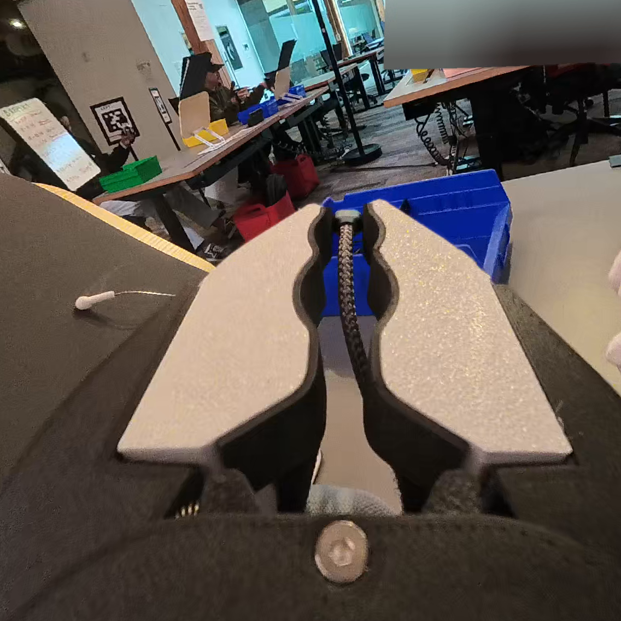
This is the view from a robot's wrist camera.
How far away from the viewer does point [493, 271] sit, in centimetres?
It's about 48 cm away.

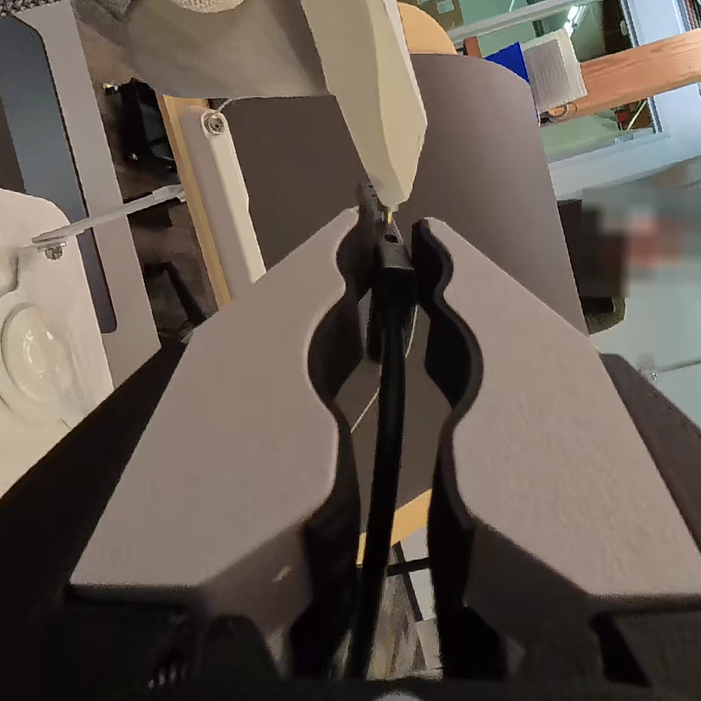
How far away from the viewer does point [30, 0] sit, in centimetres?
It's about 14 cm away.

